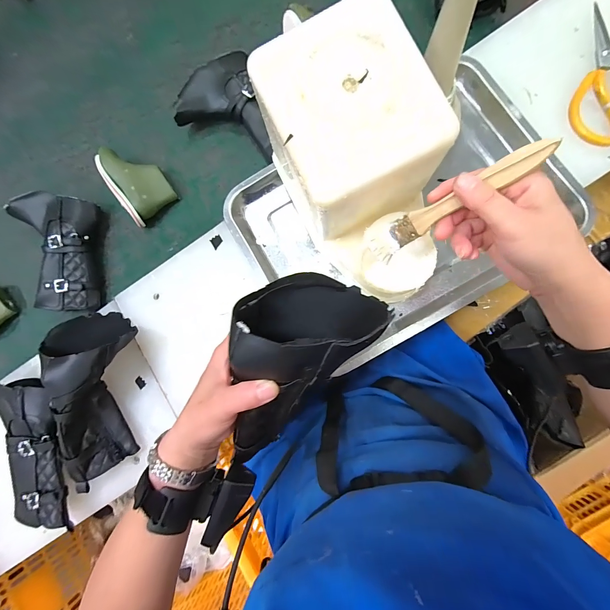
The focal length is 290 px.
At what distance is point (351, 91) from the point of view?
233mm

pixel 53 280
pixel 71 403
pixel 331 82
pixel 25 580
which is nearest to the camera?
pixel 331 82

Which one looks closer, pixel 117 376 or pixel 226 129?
pixel 117 376

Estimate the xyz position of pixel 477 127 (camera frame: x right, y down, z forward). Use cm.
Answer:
(22.8, -23.5, 38.5)

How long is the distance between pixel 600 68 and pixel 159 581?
744mm

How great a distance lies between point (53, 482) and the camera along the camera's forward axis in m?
0.38

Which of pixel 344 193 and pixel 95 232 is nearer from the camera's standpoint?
pixel 344 193

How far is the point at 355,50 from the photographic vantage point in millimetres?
230

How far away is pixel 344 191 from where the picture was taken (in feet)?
0.78

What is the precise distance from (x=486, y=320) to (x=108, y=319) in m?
0.58

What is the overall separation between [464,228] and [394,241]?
5.7 cm

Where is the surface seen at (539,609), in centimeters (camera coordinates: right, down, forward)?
(10.3, 13.4, 12.8)

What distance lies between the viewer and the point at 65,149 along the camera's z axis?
1.791ft

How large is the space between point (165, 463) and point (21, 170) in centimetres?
63.1

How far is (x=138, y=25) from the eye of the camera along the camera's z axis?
0.53 meters

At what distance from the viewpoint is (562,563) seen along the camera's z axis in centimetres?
15.7

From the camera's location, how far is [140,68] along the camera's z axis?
1.732 ft

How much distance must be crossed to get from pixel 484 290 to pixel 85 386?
1.586 ft

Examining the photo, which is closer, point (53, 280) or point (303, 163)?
point (303, 163)

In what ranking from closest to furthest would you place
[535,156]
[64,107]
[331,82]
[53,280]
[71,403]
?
[535,156] < [331,82] < [71,403] < [53,280] < [64,107]

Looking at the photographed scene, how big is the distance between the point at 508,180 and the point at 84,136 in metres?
0.68

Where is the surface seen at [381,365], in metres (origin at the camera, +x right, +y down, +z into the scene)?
(0.113, 0.090, 0.431)

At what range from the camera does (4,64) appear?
1.883 ft
